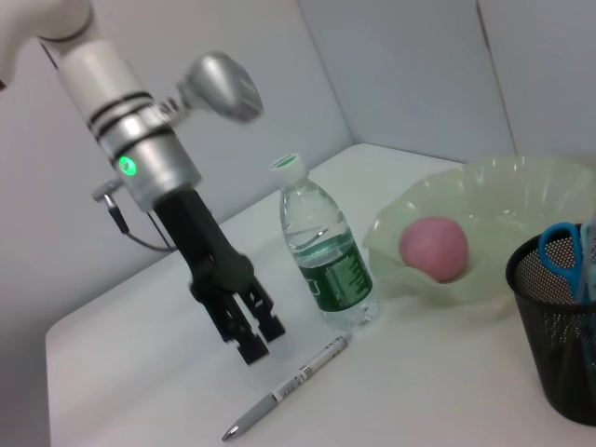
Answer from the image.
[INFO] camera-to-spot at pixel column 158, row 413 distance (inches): 22
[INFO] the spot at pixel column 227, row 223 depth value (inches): 36
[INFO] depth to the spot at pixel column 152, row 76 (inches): 33
